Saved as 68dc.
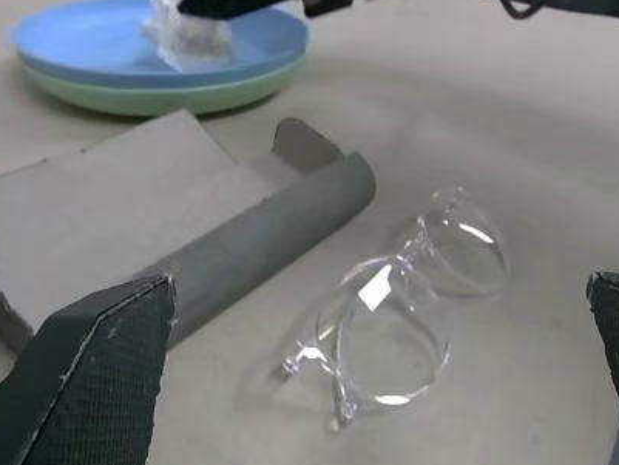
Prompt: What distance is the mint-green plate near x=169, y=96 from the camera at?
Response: Maybe 36.6 cm.

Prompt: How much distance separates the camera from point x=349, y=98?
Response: The depth is 41.7 cm.

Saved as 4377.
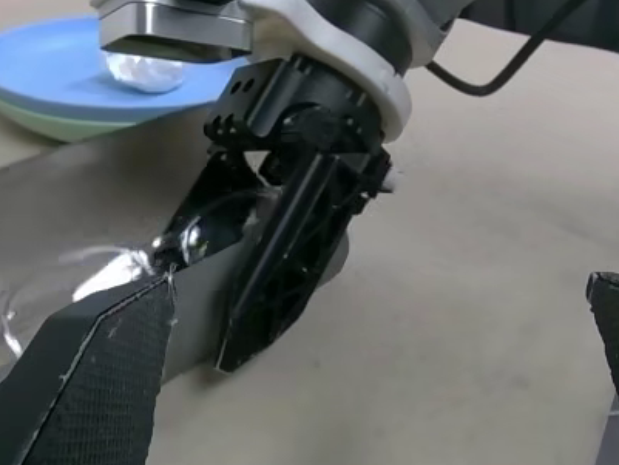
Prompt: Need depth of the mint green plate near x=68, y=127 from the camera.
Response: Close to 36.1 cm.

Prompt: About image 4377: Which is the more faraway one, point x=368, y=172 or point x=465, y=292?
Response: That's point x=465, y=292.

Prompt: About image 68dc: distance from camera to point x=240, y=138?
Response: Somewhere near 36.2 cm.

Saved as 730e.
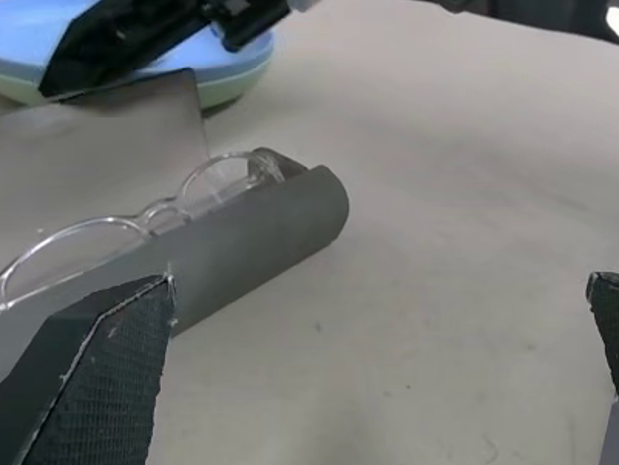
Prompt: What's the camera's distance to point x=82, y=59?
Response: Around 25.2 cm.

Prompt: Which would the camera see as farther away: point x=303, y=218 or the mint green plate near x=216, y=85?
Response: The mint green plate near x=216, y=85, I'd say.

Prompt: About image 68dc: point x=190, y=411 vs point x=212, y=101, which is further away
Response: Point x=212, y=101 sits farther back.

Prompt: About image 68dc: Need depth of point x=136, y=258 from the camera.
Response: About 25.1 cm.

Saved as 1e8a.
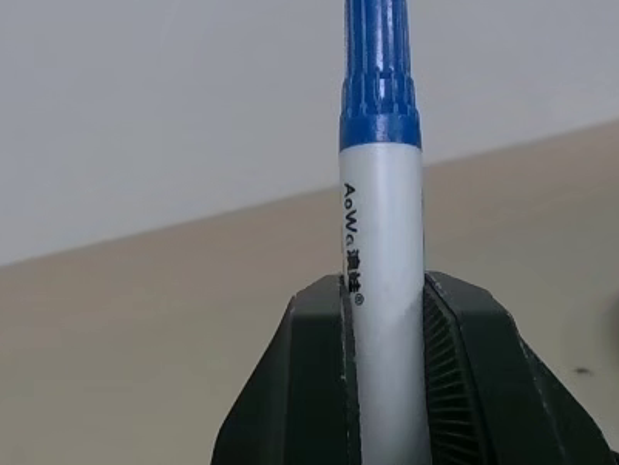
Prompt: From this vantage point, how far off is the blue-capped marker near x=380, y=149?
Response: It's roughly 9.8 cm from the lens.

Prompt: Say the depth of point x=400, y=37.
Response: Point x=400, y=37 sits about 10.5 cm away.

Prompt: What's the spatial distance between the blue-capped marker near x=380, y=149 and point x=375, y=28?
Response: Just about 2.2 cm.

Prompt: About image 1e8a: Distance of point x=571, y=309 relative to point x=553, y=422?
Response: Approximately 36.1 cm.

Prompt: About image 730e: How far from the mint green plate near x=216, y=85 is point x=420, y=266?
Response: It's about 17.9 cm.

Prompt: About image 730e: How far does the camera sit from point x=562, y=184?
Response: Somewhere near 34.9 cm.

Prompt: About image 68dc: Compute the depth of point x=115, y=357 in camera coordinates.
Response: 7.7 cm from the camera.

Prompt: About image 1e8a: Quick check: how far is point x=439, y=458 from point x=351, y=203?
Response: Estimated: 4.2 cm.

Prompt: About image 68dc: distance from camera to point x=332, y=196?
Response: Estimated at 27.7 cm.

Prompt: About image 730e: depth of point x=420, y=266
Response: Approximately 26.7 cm.

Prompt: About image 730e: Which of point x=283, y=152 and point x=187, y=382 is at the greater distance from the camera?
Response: Point x=283, y=152.

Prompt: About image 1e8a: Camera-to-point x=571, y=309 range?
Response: It's about 39.1 cm away.

